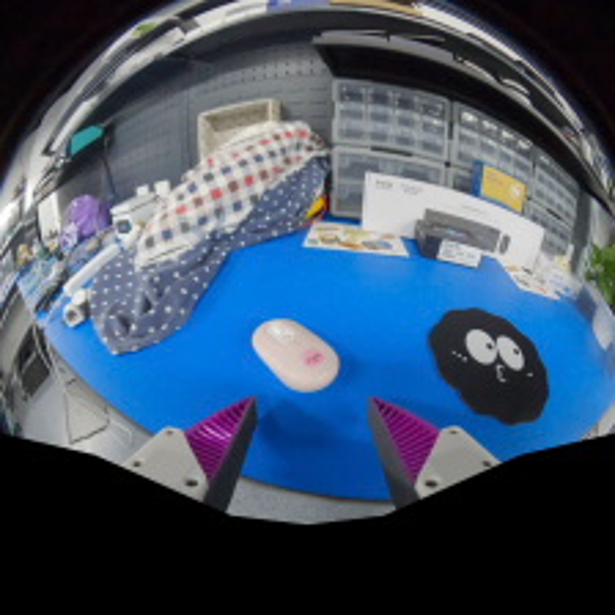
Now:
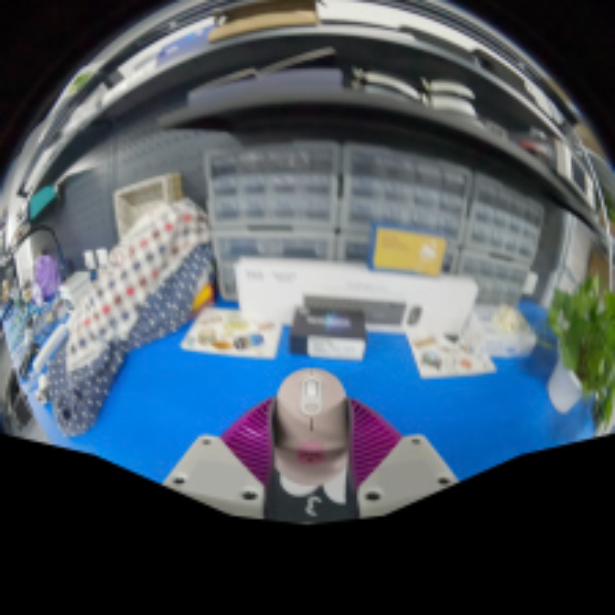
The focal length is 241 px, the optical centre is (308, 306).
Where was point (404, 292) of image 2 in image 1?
[499, 221]
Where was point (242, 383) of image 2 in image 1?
[389, 272]
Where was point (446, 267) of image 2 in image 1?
[522, 210]
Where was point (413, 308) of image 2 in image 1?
[504, 237]
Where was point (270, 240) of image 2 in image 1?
[391, 161]
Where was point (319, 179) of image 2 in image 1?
[435, 121]
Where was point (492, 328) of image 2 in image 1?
[556, 265]
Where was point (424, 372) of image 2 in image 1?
[520, 286]
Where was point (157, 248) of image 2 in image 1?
[279, 148]
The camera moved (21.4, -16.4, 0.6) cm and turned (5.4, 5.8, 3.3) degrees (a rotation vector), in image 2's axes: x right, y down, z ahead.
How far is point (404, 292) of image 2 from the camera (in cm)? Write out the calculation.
Same point in image 1: (499, 221)
Lens distortion: too large to triangulate
Depth by eye ≈ 47.4 cm
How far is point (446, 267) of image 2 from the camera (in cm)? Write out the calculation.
Same point in image 1: (522, 210)
Lens distortion: too large to triangulate
Depth by eye ≈ 49.2 cm
